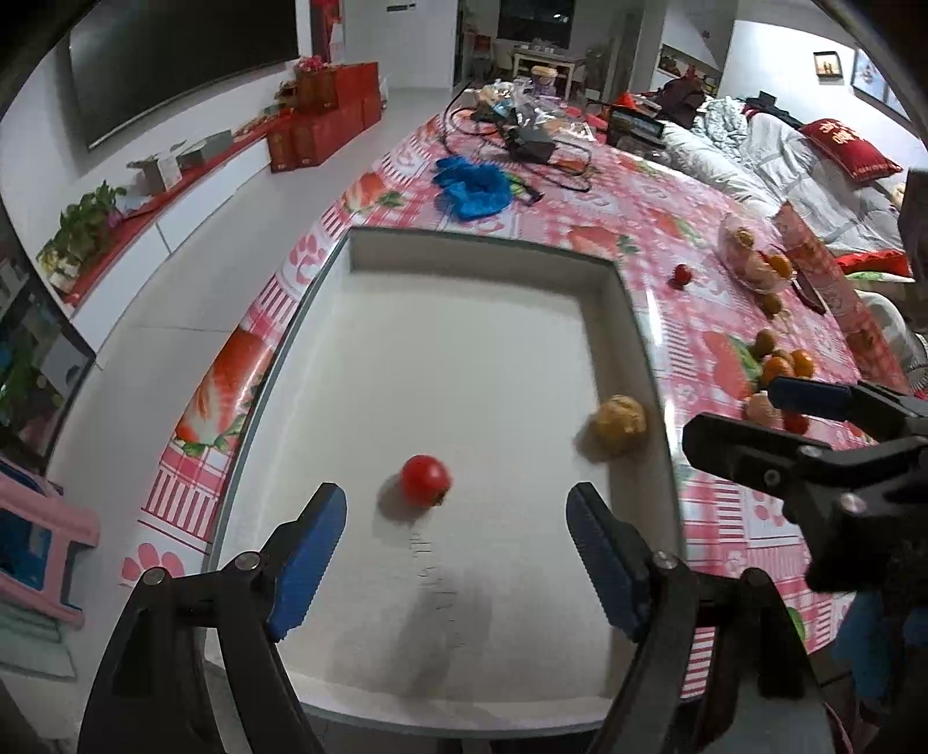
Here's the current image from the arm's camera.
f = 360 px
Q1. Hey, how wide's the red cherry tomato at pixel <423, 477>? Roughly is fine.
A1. 2 cm

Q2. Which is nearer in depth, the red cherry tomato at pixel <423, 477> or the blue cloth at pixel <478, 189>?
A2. the red cherry tomato

